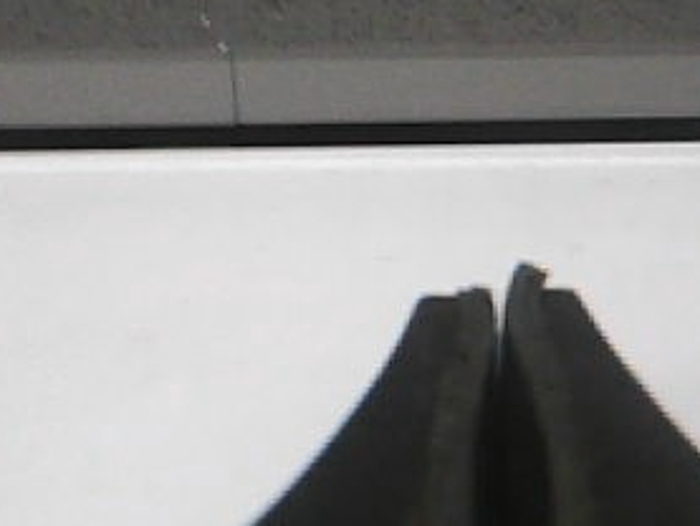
Please give distance of point (142, 94) from point (24, 158). [inches] Just the number.
Answer: 2.5
How distant is point (329, 254) from point (178, 67)? [inches] Just the number.
Answer: 4.8
Which is at a greater distance from the camera, point (413, 64) or point (314, 405)?
Answer: point (413, 64)
Camera-to-point (142, 94) range? [inches] Just the number.
Answer: 23.4
